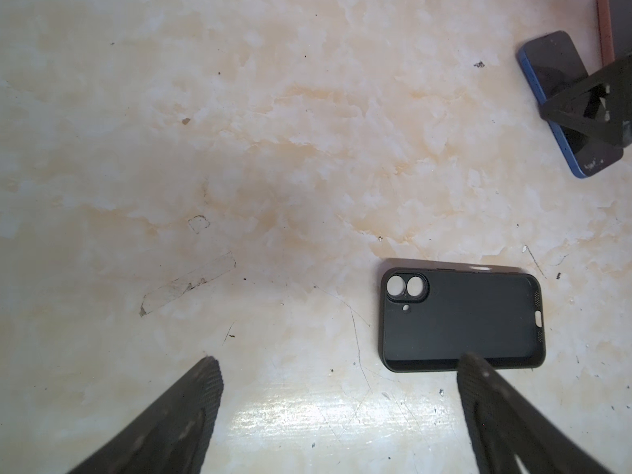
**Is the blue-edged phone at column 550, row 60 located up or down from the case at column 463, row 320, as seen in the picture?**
Up

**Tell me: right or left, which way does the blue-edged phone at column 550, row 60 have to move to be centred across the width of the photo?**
Left

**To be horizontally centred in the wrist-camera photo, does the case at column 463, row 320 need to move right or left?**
Left

